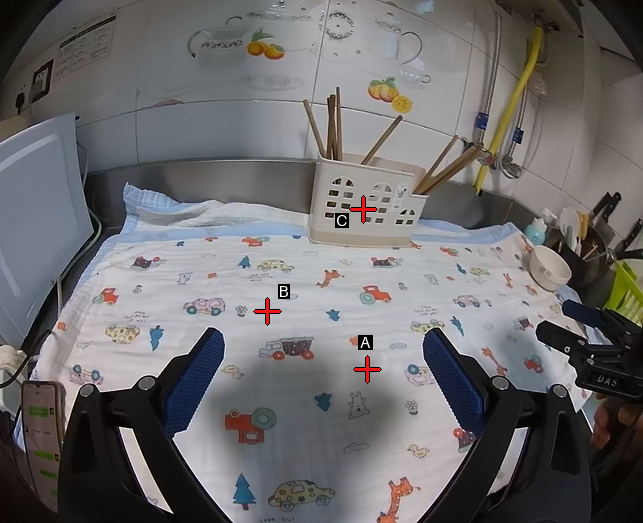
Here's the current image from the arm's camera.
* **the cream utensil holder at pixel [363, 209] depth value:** 38cm
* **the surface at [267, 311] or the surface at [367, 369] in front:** The surface at [367, 369]
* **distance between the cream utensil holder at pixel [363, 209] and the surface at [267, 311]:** 21cm
